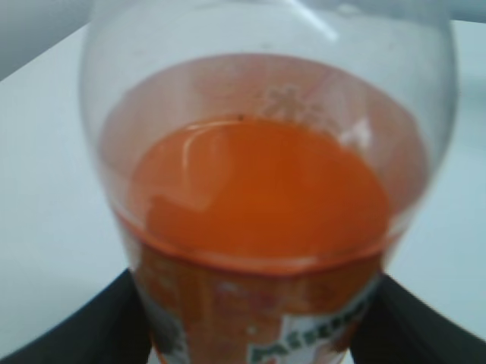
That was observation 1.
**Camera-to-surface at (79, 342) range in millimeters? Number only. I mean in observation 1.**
72

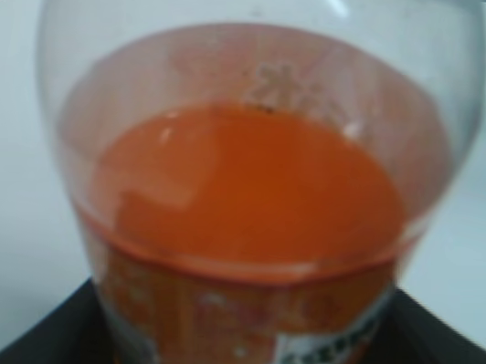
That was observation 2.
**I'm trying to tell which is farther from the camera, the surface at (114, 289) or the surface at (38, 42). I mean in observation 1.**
surface at (38, 42)

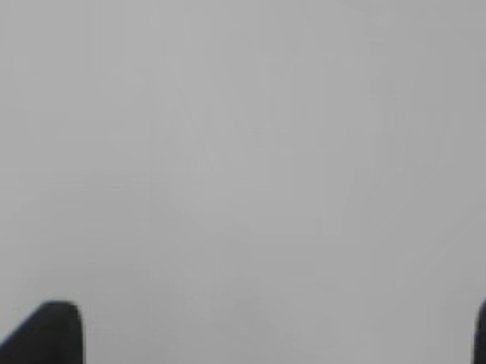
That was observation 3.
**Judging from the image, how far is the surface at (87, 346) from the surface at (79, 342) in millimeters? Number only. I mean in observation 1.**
3

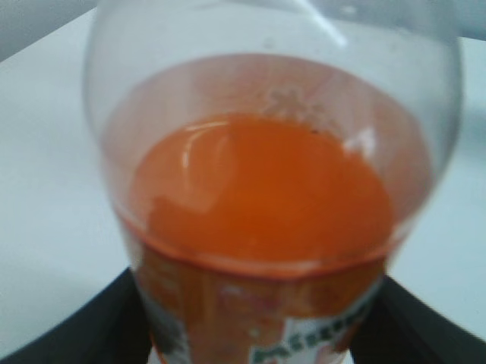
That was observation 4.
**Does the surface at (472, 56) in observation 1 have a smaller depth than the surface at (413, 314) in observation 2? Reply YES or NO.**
NO

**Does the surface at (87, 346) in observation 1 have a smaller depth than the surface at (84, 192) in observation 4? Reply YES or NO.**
YES

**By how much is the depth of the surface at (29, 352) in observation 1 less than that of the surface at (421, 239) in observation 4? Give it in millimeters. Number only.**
183

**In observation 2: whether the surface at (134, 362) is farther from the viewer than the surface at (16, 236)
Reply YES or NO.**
NO

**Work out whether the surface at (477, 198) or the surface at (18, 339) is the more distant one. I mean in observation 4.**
surface at (477, 198)

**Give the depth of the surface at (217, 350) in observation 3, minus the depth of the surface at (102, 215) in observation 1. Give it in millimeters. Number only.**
145

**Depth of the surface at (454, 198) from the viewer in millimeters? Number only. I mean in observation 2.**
287

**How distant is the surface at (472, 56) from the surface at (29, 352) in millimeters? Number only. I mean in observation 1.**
498

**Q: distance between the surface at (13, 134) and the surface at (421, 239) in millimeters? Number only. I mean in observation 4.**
326

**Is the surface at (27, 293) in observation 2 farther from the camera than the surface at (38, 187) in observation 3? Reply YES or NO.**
NO

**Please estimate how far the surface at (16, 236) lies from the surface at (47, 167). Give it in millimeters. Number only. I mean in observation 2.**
57

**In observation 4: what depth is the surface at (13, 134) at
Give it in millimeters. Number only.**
315

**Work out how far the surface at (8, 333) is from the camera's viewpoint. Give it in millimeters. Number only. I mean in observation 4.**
193

